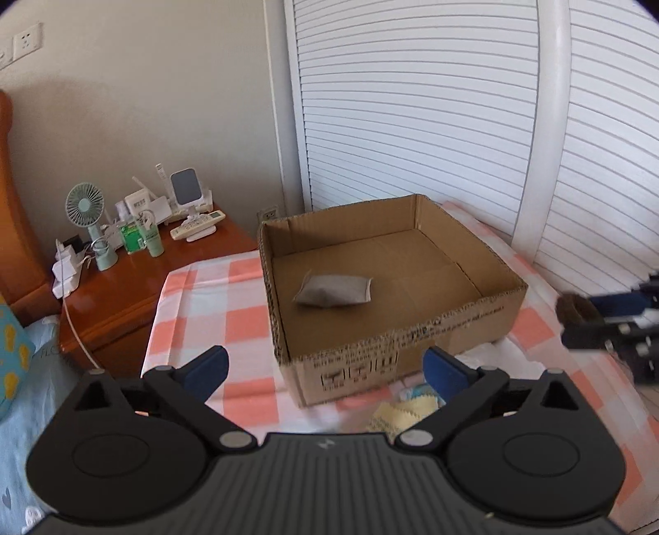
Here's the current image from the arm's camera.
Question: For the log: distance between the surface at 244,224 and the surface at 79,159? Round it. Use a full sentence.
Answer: Measured in 3D, the distance from the surface at 244,224 to the surface at 79,159 is 61 cm.

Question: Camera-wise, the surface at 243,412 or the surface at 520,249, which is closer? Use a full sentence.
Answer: When the surface at 243,412 and the surface at 520,249 are compared by distance to the camera, the closer is the surface at 243,412.

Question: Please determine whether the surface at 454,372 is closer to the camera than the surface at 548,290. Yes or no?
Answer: Yes

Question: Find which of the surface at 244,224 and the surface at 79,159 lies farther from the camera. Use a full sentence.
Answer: As for the surface at 244,224 and the surface at 79,159, the farther away is the surface at 244,224.

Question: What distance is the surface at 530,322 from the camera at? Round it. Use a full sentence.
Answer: In this image, the depth of the surface at 530,322 is roughly 32 cm.

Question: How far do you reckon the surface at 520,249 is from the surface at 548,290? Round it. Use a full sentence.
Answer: The real-world distance between the surface at 520,249 and the surface at 548,290 is approximately 11 cm.

